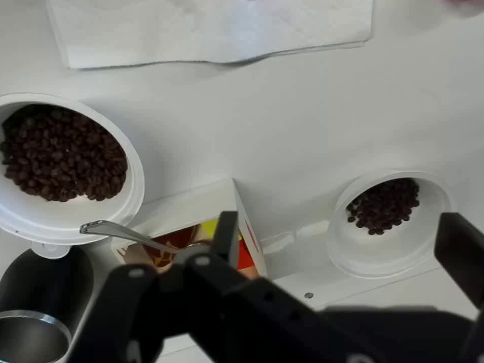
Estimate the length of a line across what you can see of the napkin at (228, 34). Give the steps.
Real size ≈ 28.3 cm
Edges: (54, 34), (370, 34)
Size in the image = 370 - 54 = 316 px
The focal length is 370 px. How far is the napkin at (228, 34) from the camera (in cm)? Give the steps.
Distance from the camera = focal length * real size / size in the image = 370 * 28.3 / 316 = 33.1 cm
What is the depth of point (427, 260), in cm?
54.8
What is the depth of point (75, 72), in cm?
33.4
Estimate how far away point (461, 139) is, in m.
0.438
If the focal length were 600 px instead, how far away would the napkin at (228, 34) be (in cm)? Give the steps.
Distance from the camera = focal length * real size / size in the image = 600 * 28.3 / 316 = 53.7 cm
